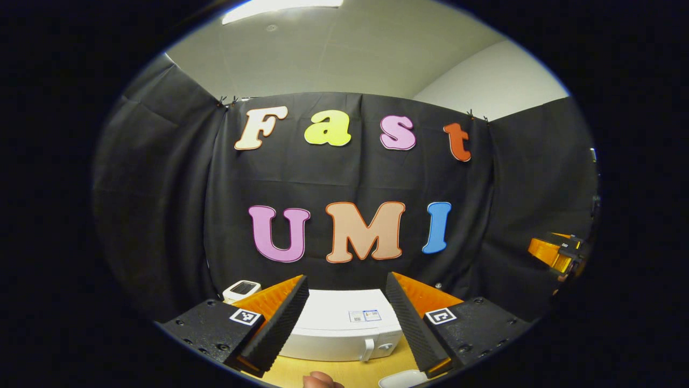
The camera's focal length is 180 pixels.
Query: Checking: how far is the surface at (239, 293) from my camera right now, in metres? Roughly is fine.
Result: About 0.49 m.
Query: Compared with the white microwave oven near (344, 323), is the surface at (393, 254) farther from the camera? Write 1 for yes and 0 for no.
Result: 1
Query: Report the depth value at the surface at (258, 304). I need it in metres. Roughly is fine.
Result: It's 0.07 m away.
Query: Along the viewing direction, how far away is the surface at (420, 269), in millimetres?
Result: Estimated at 744 mm.
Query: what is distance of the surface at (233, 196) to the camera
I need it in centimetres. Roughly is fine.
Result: About 73 cm.
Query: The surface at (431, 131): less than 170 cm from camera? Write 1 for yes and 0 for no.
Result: 1
